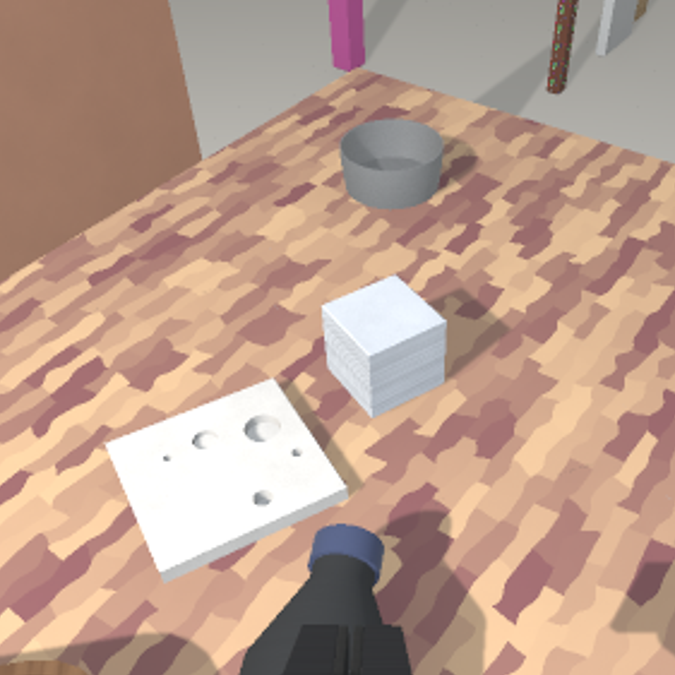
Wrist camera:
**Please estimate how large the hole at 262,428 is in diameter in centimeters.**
1.9

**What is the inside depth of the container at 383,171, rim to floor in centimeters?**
2.9

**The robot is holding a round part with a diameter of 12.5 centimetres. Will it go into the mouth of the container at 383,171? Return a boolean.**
false

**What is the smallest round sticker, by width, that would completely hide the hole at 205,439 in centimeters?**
1.3

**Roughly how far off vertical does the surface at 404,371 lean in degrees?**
0

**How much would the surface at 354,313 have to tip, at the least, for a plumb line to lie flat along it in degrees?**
89

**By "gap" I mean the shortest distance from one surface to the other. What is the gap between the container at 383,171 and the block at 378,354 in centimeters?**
13.2

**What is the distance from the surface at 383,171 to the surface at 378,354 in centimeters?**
19.5

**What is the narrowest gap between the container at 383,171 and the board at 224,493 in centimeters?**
18.4

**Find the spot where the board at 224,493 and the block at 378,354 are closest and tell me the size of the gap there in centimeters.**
3.2

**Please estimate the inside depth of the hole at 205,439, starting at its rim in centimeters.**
0.4

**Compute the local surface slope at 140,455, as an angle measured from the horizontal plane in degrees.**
0

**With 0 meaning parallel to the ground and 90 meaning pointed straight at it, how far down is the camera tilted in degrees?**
42

